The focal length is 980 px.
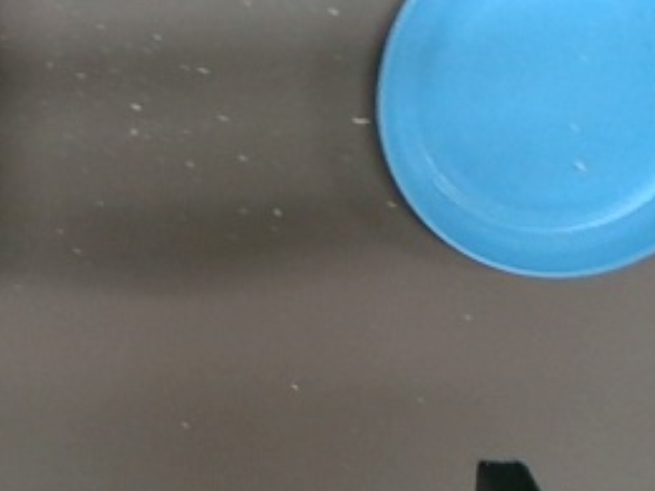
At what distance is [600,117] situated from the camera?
528 mm

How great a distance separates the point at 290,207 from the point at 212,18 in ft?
0.369

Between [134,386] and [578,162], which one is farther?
[134,386]

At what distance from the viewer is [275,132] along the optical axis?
0.522 m

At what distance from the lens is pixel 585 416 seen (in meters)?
0.604

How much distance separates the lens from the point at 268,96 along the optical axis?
1.688ft

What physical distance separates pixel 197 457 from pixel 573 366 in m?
0.226

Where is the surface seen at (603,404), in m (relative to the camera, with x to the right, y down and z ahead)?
(0.160, 0.091, 0.602)

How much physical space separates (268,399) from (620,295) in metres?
0.210

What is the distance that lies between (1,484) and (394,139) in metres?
0.313

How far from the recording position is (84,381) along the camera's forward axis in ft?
1.867

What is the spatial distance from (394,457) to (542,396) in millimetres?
94

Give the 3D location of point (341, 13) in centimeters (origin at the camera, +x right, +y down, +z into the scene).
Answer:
(0.7, -12.1, 50.1)

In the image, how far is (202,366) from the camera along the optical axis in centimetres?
57.2

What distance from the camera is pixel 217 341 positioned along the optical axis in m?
0.566

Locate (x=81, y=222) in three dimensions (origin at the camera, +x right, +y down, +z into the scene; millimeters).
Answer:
(-136, -13, 532)

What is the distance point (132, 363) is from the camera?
0.567 meters

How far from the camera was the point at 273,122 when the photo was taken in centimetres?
52.0
